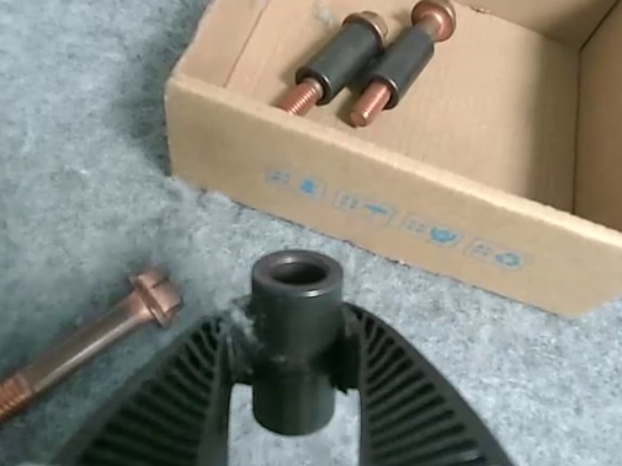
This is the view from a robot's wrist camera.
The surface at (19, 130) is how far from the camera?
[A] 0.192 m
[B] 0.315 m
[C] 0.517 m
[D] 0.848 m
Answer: A
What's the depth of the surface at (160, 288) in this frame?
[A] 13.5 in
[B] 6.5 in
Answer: B
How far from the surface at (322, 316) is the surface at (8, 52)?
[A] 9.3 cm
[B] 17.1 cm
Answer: B
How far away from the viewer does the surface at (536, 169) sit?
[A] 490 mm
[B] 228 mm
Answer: B
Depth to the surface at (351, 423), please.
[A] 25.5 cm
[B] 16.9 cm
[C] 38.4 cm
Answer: B
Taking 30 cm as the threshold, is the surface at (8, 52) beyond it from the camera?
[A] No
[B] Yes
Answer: A
